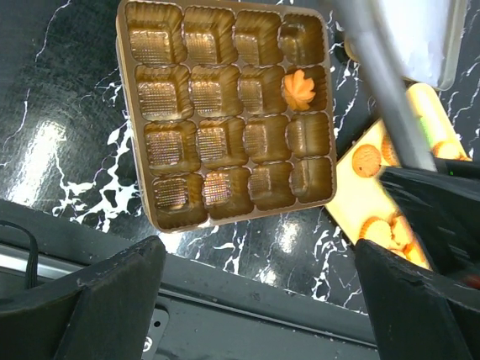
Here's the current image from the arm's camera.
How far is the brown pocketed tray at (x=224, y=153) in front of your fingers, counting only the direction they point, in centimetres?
Roughly 16.5cm ahead of the tips.

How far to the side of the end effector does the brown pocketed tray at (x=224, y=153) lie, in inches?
Probably 1.6in left.

